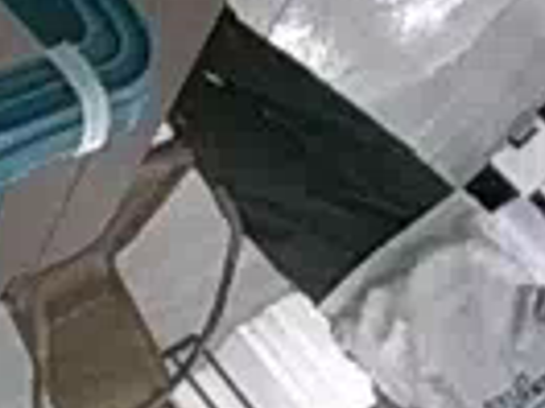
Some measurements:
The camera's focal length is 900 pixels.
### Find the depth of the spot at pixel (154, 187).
183 centimetres.

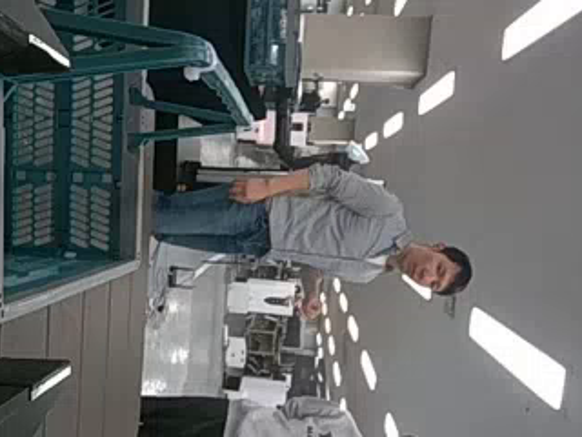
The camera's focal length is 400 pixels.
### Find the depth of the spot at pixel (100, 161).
38 centimetres.

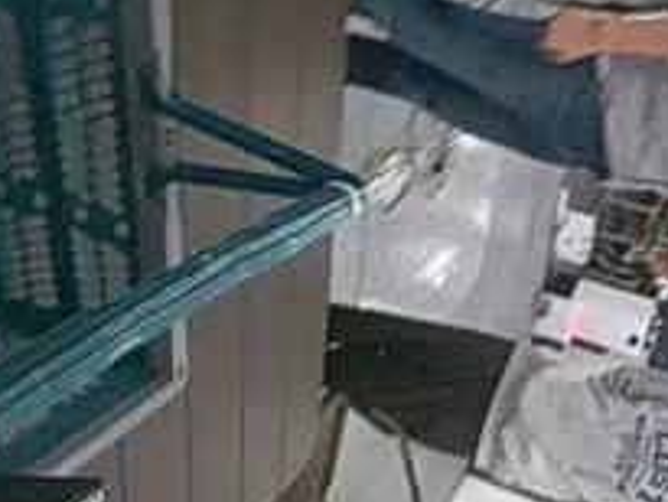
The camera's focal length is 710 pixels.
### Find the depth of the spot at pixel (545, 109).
138 centimetres.

